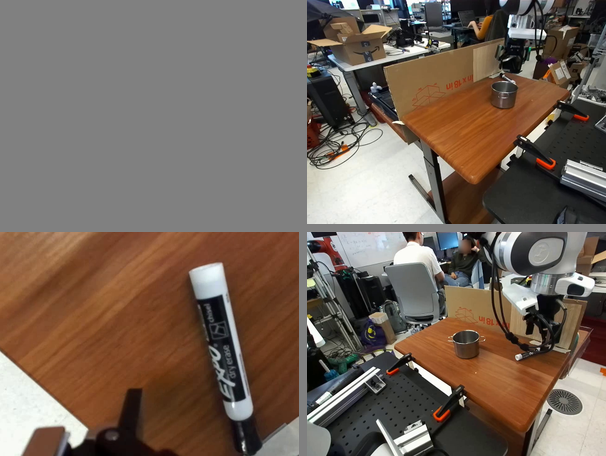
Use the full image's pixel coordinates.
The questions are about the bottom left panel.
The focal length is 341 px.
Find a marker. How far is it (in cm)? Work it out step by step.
Position in the image: (222, 340)
Edge pixels: (211, 363), (242, 357)
Apparent span = √((242 − 211)² + (363 − 357)²) = 32 px
Actual span ≈ 1.8 cm
Depth = focal length × actual span ÷ apparent span = 341 × 1.8 ÷ 32 = 19.2 cm
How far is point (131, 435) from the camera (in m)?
0.116
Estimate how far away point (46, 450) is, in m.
0.103
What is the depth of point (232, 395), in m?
0.200
